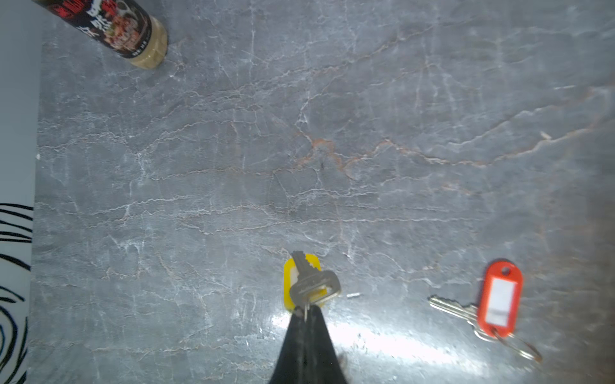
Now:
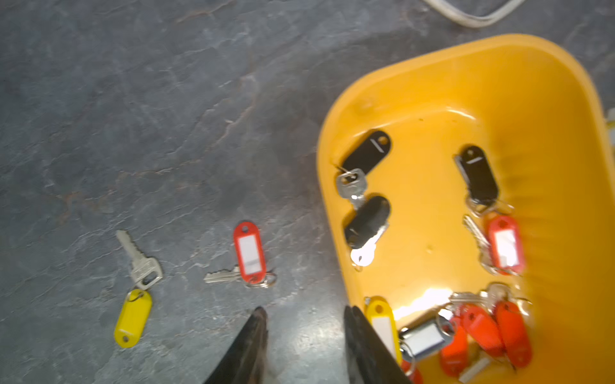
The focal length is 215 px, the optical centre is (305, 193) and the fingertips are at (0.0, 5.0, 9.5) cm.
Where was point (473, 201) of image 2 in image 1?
out of view
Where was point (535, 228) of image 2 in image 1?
out of view
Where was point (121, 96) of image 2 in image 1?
[424, 53]
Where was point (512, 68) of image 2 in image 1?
out of view
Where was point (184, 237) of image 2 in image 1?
[425, 244]
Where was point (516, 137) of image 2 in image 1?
out of view
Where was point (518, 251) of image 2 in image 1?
out of view
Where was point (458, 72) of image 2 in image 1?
out of view
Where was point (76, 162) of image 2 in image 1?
[341, 107]
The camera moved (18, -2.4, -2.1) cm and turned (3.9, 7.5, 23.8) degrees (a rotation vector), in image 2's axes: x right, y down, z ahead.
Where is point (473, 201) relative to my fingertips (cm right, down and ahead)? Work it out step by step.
Match in image 1: out of view, so can't triangulate
Depth by eye ≈ 18.5 cm
Right of the camera = (x - centre x) × depth / focal length = (473 - 305) × 18.5 / 215 = 14.5 cm
Down from the camera = (y - centre y) × depth / focal length = (201 - 193) × 18.5 / 215 = 0.7 cm
From the fingertips = (right, down, depth) - fingertips = (14.5, 0.7, 18.5) - (0.0, 5.0, 9.5) = (14.5, -4.3, 9.0) cm
Between the fingers? no
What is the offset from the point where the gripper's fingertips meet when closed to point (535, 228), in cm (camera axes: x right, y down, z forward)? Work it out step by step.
Match in image 1: out of view, so can't triangulate
Depth by eye ≈ 17.0 cm
Right of the camera ≈ 18.2 cm
Down from the camera ≈ 2.6 cm
From the fingertips = (right, down, depth) - fingertips = (18.2, 2.6, 17.0) - (0.0, 5.0, 9.5) = (18.2, -2.4, 7.5) cm
Between the fingers? no
